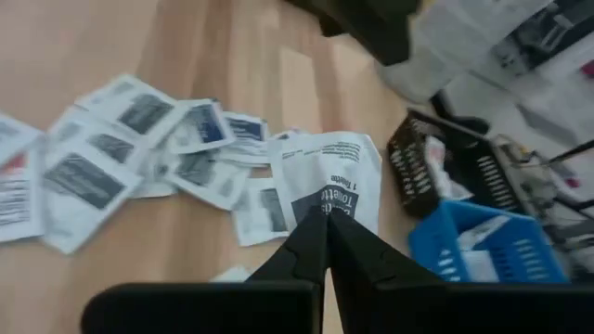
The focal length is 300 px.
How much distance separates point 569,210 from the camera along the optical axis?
8.618 ft

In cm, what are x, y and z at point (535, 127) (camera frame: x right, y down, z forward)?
(271.4, -45.8, 339.3)

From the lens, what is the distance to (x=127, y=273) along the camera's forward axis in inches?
6.53

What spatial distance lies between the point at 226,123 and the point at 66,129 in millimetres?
107

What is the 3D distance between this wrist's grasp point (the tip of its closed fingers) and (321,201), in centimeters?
0.7

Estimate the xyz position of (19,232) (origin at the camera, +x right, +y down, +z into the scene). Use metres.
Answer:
(-0.139, 0.032, 0.150)

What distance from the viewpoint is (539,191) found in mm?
2711

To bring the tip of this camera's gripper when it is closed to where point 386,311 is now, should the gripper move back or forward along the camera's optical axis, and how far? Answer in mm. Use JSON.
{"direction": "back", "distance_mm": 56}

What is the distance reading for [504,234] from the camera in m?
0.330

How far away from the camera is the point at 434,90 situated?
1.432 feet

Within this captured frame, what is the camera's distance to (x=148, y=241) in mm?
179

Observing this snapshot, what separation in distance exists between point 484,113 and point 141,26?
3355 mm

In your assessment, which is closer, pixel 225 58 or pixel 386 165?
pixel 225 58

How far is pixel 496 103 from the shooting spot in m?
3.234

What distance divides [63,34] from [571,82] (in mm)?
6459

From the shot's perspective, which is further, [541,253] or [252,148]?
[541,253]

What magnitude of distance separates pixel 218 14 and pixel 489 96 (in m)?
3.690

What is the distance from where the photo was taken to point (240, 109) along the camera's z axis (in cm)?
27.1

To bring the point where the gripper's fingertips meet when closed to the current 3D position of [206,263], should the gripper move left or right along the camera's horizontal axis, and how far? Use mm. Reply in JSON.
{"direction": "left", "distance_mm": 68}

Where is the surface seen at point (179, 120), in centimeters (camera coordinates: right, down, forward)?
(-8.9, -3.6, 22.9)

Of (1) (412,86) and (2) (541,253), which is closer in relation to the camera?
(2) (541,253)

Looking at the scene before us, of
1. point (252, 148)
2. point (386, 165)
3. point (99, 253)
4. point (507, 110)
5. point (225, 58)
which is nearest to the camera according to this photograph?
point (99, 253)

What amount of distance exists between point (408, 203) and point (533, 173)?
3300 mm

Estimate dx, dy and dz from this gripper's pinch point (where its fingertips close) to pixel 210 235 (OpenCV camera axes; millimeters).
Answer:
(-68, 26, 90)

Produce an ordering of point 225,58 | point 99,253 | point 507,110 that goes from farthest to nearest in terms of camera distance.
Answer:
point 507,110, point 225,58, point 99,253

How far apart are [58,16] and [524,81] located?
5217mm

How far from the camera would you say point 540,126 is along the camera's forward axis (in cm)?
348.8
